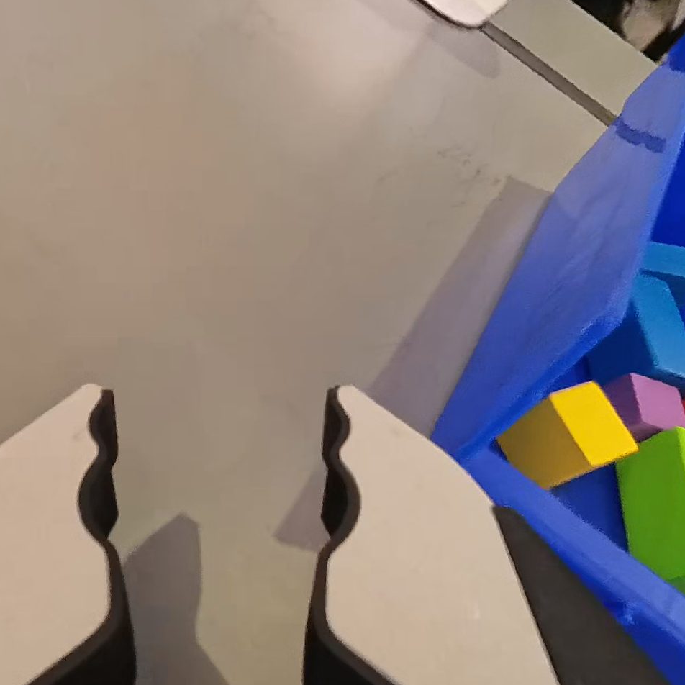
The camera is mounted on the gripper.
pixel <258, 203> distance to camera: 27 centimetres
pixel <368, 670> distance from lens: 6 centimetres
pixel <178, 409> → pixel <258, 203> length: 12 centimetres
camera-to-pixel <212, 491> distance: 18 centimetres
estimated depth of pixel <178, 409>: 19 centimetres
pixel <613, 142> depth (from camera): 30 centimetres
